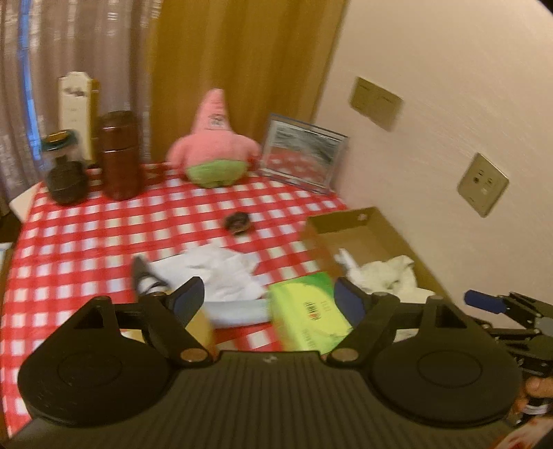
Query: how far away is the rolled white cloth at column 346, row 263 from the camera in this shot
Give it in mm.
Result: 464 millimetres
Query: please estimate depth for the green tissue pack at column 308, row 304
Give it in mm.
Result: 359 millimetres
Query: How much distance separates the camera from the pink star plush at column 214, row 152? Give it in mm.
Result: 581 millimetres
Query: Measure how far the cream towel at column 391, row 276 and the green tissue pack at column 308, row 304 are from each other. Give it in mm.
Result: 228 millimetres
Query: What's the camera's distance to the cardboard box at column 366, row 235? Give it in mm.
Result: 628 millimetres
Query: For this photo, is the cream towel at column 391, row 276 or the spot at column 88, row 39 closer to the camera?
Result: the cream towel at column 391, row 276
